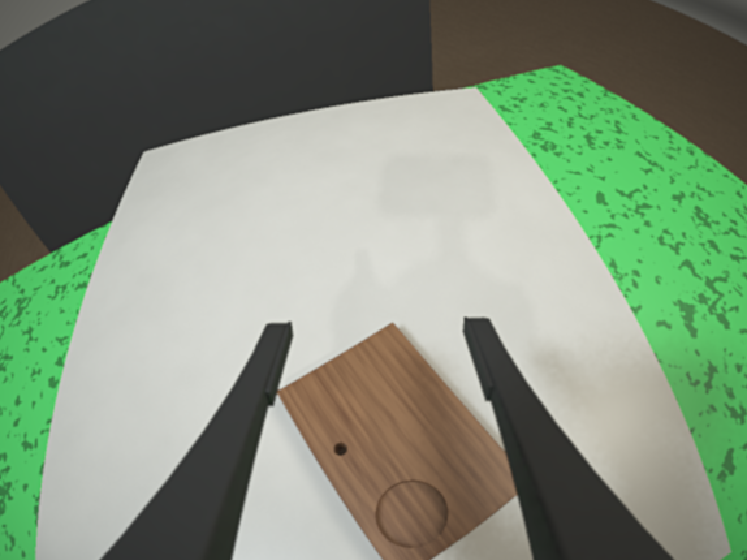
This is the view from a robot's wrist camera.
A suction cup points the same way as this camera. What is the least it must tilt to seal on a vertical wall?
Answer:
52°
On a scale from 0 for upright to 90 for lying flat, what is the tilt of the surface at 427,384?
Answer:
90°
